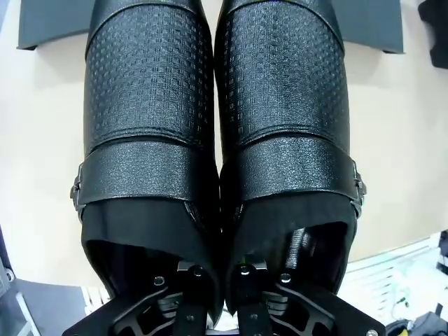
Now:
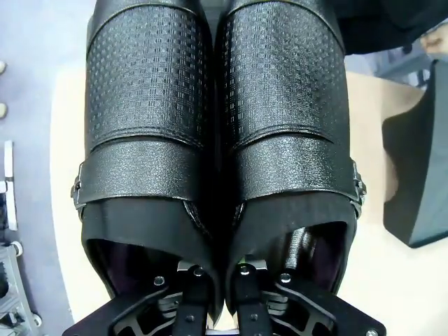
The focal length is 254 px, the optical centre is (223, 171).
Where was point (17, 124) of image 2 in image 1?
out of view
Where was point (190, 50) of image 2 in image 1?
moved
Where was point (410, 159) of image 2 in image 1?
out of view
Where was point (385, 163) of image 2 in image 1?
out of view
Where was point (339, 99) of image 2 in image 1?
on the gripper
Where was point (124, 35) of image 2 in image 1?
moved
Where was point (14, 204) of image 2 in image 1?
out of view
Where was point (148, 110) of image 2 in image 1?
moved
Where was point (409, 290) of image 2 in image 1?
hidden
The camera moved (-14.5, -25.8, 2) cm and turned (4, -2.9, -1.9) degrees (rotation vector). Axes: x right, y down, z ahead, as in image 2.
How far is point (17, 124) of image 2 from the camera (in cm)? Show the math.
Same point in image 1: out of view, so can't triangulate
Depth: about 111.6 cm
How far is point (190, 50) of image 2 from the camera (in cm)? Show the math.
Same point in image 1: it moved, so can't triangulate
Depth: about 11.5 cm
